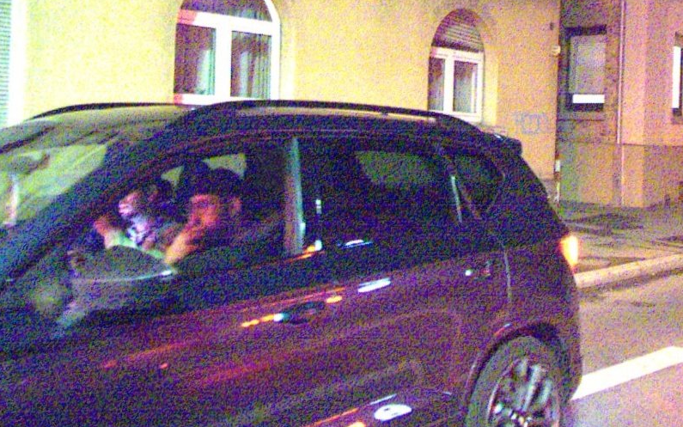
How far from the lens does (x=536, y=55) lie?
12.9 metres

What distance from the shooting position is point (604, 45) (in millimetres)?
16278

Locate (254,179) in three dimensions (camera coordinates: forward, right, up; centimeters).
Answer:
(317, -32, 12)

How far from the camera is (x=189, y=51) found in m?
9.06

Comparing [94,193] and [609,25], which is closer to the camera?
[94,193]

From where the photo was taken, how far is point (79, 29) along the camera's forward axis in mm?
7491

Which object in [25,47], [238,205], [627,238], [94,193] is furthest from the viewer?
[627,238]

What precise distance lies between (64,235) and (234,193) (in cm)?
98

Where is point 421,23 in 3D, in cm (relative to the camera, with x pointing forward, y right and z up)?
(1089, 103, 237)

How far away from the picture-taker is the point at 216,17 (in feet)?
29.2

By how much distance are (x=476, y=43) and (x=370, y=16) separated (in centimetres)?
255

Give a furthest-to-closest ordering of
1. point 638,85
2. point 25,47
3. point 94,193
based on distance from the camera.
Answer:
point 638,85, point 25,47, point 94,193

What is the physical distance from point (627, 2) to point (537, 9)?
368 cm

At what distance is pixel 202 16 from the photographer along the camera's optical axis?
28.8 feet

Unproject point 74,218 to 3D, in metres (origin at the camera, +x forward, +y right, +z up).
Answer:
(3.79, -1.19, -0.02)

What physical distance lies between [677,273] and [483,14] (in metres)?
4.47

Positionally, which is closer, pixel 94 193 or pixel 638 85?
pixel 94 193

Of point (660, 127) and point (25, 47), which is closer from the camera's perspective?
point (25, 47)

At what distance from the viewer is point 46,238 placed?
3.74 meters

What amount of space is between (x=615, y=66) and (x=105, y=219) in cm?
1413

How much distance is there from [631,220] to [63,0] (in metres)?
9.60

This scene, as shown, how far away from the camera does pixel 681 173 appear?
1662 cm

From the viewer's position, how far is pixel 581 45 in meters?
16.6
